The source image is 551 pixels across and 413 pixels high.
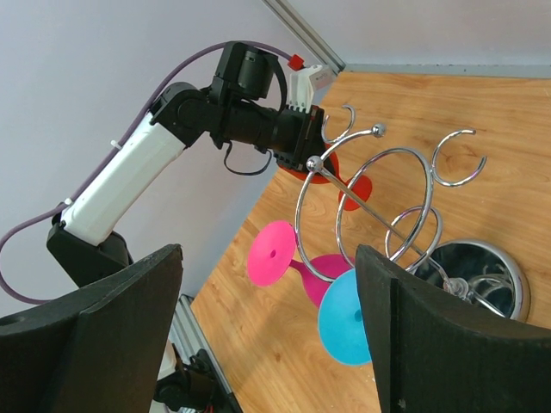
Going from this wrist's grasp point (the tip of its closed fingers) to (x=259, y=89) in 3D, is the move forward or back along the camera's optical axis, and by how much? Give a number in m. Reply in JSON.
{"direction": "forward", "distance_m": 0.333}

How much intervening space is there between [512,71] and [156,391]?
785 mm

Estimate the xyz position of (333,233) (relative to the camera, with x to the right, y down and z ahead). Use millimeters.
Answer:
(108, 50, 686)

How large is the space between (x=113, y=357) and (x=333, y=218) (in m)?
0.634

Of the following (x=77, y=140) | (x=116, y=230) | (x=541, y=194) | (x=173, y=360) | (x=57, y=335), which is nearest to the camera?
(x=57, y=335)

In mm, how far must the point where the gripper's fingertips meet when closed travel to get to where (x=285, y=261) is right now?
233

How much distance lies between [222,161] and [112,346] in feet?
2.760

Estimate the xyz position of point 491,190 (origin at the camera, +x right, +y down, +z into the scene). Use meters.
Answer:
(0.298, -0.022, 0.504)

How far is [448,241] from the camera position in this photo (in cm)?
49.8

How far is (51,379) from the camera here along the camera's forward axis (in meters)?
0.066

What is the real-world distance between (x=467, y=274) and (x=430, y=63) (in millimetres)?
457

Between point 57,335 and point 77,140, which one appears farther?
point 77,140

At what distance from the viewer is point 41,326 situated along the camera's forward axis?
0.068 metres

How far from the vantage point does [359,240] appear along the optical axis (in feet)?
2.078

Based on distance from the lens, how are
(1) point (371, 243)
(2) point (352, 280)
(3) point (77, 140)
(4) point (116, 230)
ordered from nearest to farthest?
(2) point (352, 280) < (1) point (371, 243) < (3) point (77, 140) < (4) point (116, 230)

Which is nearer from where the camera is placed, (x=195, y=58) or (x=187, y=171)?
(x=195, y=58)

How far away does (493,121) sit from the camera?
0.548 meters

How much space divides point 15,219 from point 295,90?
0.632m

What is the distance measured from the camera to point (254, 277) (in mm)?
404

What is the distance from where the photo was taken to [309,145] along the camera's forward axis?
542 mm

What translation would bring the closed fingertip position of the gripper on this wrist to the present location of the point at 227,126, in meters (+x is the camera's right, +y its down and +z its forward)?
(-0.060, -0.125, 0.339)

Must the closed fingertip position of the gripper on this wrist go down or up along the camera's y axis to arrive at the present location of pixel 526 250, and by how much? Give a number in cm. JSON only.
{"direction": "down", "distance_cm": 3.5}

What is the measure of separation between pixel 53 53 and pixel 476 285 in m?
0.802

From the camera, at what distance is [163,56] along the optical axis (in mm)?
779

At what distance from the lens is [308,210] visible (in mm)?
771

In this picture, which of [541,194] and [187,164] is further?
[187,164]

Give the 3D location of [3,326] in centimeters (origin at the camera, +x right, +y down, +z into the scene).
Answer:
(-5.0, 2.2, 6.9)
